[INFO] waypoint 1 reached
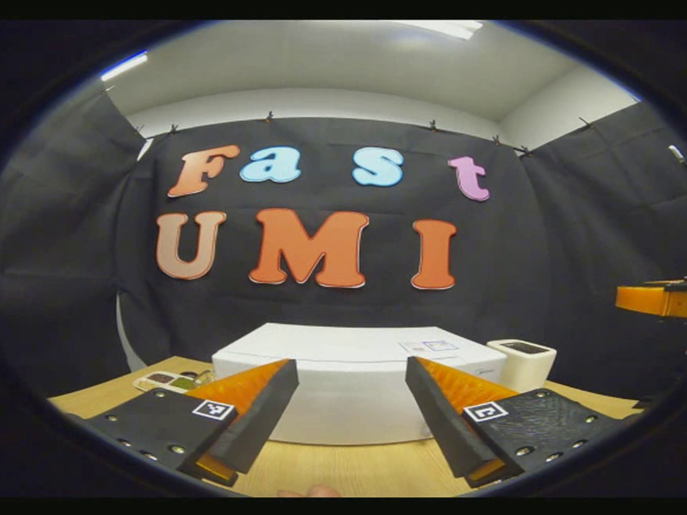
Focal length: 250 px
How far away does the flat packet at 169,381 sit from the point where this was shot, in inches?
19.1 inches
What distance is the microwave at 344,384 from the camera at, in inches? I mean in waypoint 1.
11.6 inches
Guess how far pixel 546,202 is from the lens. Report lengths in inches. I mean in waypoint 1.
34.9 inches
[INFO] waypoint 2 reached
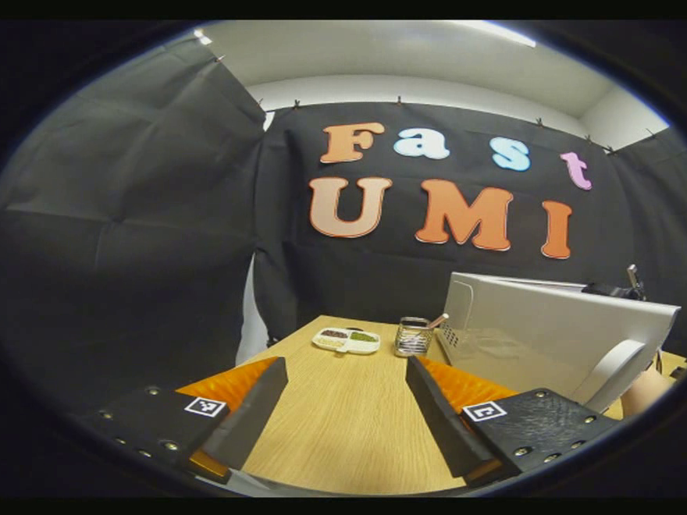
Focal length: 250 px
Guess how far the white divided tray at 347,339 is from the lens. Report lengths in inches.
24.0 inches
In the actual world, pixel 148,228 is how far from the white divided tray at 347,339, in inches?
26.7 inches
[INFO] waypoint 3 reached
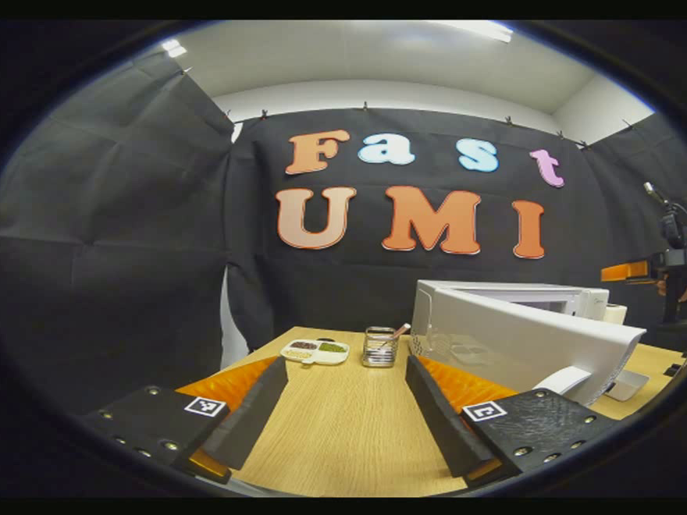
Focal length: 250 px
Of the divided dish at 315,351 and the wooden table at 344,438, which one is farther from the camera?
the divided dish
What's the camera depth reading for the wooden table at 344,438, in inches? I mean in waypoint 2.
9.1 inches
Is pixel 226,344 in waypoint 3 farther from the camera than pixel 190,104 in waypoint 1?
no
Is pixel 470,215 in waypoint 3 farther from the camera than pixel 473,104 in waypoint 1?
no
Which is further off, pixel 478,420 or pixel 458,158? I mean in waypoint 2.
pixel 458,158
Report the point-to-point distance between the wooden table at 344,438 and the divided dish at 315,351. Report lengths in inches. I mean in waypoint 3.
13.9 inches
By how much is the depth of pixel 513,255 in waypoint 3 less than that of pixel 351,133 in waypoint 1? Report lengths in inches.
5.1 inches
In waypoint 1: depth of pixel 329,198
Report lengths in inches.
33.6 inches
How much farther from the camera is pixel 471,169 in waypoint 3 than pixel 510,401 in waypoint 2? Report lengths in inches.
33.1 inches
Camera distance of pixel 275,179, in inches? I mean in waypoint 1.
34.4 inches
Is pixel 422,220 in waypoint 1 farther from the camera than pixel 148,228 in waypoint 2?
yes
